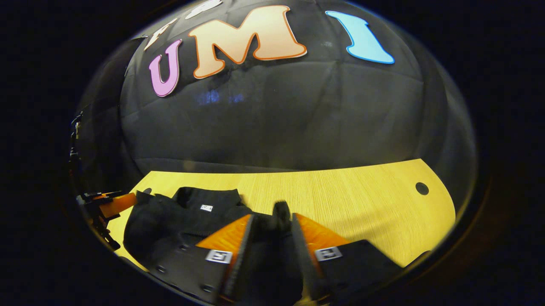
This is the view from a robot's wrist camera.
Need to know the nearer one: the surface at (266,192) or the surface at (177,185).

the surface at (266,192)

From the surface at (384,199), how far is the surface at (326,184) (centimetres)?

13.3cm

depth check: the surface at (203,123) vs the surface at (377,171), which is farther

the surface at (203,123)

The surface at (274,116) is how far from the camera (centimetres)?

39.0cm

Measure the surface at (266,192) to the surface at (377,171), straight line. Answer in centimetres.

27.3cm

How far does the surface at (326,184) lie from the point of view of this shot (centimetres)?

27.0cm

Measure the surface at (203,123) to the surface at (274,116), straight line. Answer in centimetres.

25.5cm

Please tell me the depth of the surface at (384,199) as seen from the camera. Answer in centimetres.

19.6cm

